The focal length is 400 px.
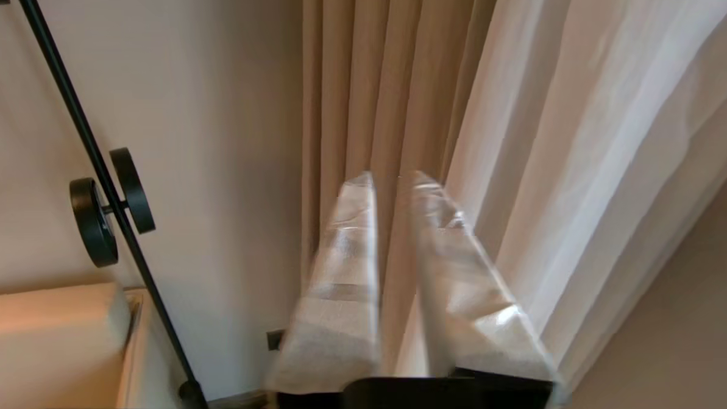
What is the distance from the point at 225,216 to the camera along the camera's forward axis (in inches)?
35.87

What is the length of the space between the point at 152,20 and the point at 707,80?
28.86 inches

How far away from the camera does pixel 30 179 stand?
0.732 metres

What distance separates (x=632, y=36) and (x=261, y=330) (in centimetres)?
114.7

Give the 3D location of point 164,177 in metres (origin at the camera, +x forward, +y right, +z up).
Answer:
(0.817, -0.414, 0.055)

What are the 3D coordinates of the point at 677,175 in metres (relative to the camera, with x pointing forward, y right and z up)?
(0.292, 0.232, 0.021)

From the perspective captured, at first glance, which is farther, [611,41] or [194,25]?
[194,25]

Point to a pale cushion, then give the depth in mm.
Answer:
[41,342], 805 mm

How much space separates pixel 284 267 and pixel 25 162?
58.9 cm

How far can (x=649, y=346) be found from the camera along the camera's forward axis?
35.4 centimetres

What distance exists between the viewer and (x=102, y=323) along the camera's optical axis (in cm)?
81.5

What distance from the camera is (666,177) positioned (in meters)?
0.295

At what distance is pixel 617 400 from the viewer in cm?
40.0

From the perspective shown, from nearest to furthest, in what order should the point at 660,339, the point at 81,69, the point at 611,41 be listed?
the point at 611,41
the point at 660,339
the point at 81,69

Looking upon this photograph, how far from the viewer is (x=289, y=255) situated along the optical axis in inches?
40.89

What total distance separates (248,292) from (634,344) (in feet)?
2.980

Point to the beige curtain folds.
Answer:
(358, 74)

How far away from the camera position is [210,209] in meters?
0.890

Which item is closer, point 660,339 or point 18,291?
point 660,339
